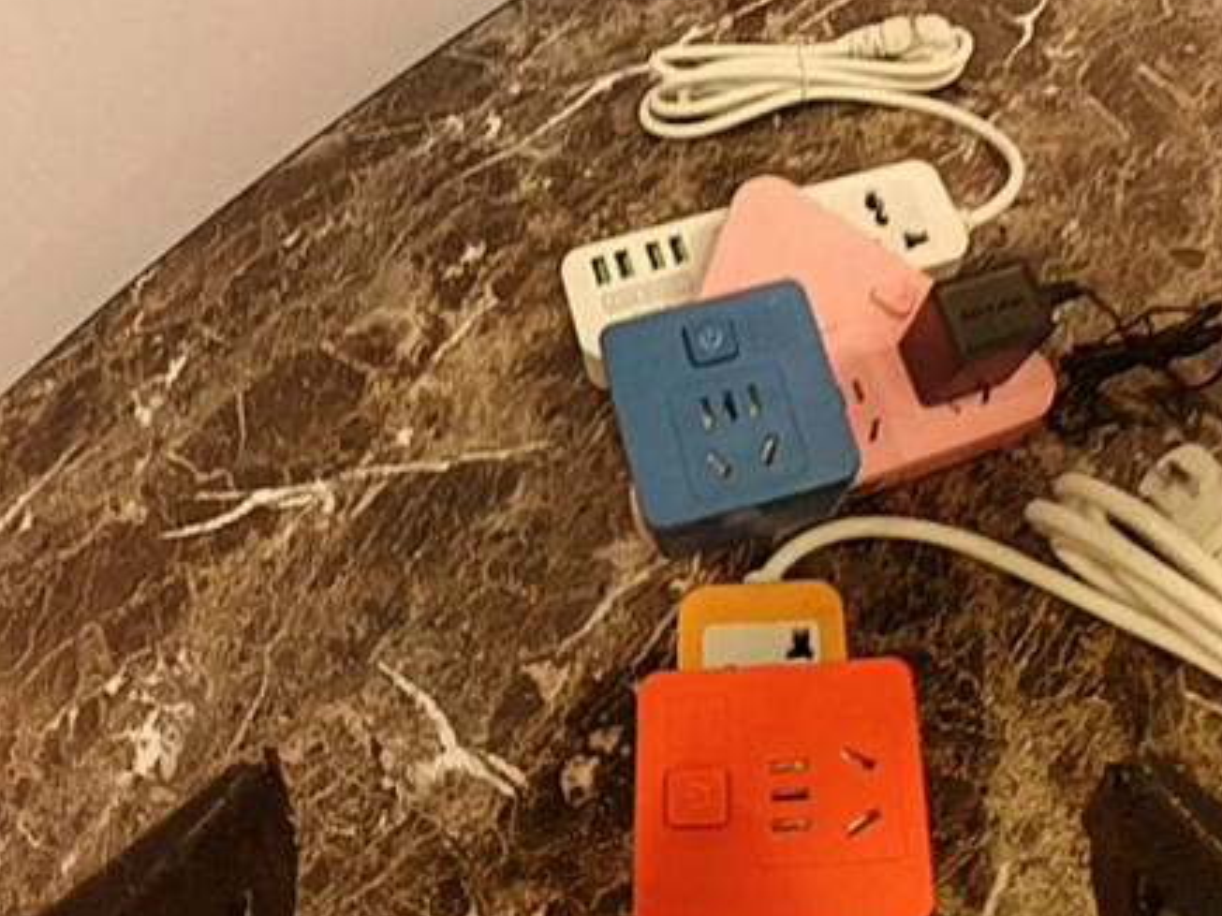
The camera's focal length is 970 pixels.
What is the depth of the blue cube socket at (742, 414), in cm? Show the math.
Real size ≈ 5.8 cm
Opposite edges: (626, 447), (839, 387)
Size in the image = √((839 − 626)² + (447 − 387)²) = 221 px
Depth = focal length × real size / size in the image = 970 × 5.8 / 221 = 25.5 cm
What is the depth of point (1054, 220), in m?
0.418
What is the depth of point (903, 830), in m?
0.169
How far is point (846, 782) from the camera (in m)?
0.178
